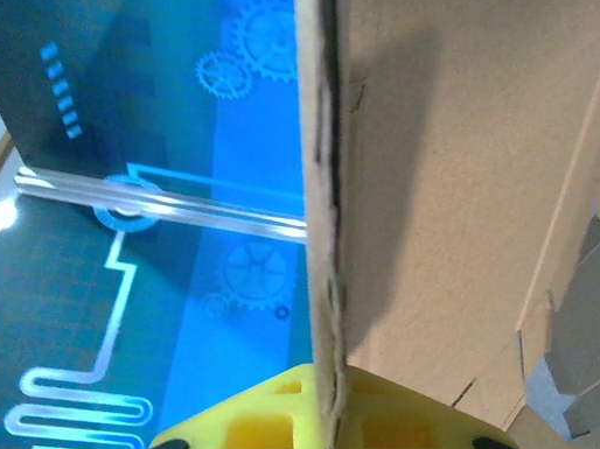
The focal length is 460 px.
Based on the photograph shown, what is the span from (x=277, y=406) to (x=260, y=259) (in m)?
0.822

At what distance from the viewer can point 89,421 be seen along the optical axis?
70.4cm

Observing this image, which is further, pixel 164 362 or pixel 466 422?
pixel 164 362

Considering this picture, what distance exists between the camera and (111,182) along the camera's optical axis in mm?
874

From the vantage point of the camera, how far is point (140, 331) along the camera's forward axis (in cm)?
78.3

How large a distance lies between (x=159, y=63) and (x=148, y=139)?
167 millimetres

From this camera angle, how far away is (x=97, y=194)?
0.868m

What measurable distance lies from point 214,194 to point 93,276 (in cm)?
25.6

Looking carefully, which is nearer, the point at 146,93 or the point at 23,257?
the point at 146,93

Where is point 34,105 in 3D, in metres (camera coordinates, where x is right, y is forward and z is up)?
(-0.413, 0.727, 0.186)

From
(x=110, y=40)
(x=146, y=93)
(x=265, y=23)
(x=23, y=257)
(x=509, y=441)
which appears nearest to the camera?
(x=509, y=441)

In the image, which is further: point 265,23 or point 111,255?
point 111,255

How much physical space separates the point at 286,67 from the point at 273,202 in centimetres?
32.2

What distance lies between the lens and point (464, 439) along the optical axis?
62 mm

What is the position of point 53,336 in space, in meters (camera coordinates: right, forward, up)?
(-0.398, 0.754, -0.181)

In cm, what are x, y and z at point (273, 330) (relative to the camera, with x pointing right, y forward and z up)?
(-4.6, 82.6, -19.1)

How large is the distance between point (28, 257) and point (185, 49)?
18.57 inches

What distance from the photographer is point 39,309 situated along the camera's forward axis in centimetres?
77.0

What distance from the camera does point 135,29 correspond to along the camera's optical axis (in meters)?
0.588

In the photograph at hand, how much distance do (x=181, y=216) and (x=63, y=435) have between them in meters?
0.404

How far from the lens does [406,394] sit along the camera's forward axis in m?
0.076

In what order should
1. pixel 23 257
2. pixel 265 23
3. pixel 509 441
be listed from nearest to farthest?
1. pixel 509 441
2. pixel 265 23
3. pixel 23 257

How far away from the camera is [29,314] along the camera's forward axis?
76.3 centimetres
